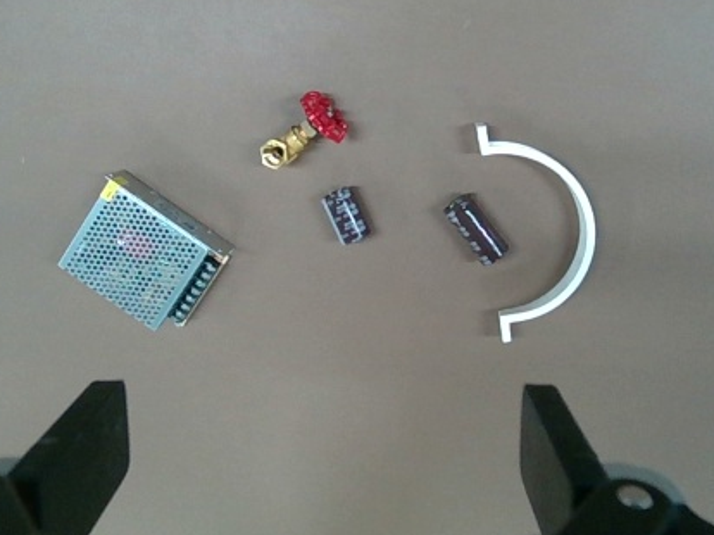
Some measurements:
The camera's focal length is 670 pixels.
* **the perforated metal power supply at 140,251 width:** 12.6 cm
* **distance from camera to the perforated metal power supply at 140,251:** 60.8 cm
